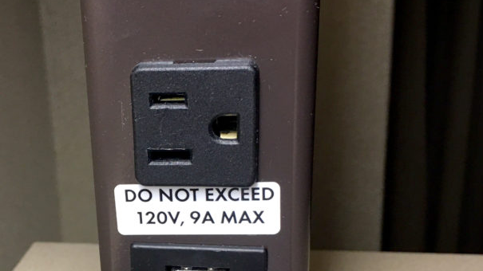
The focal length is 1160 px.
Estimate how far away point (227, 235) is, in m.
0.260
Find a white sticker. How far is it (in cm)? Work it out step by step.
Pixel: (198, 209)
Opposite edges: (115, 209), (279, 209)
Span in the image = 279 - 115 = 164 px
Physical span: about 3.6 cm
Depth = focal length * physical span / span in the image = 1160 * 3.6 / 164 = 25.5 cm
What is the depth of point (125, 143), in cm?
25.5
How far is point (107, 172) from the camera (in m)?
0.259
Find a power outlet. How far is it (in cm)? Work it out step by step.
Pixel: (195, 123)
Opposite edges: (164, 185), (227, 59)
Span in the image = sqrt((227 - 164)^2 + (185 - 59)^2) = 141 px
Physical span: about 3.0 cm
Depth = focal length * physical span / span in the image = 1160 * 3.0 / 141 = 24.7 cm
